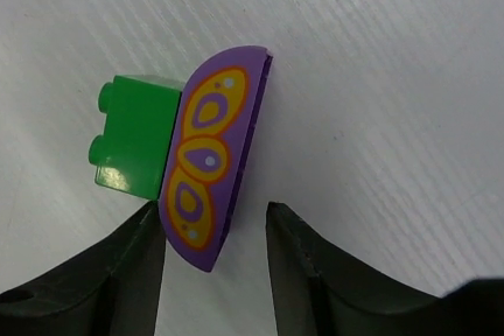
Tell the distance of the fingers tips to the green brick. 3.8 centimeters
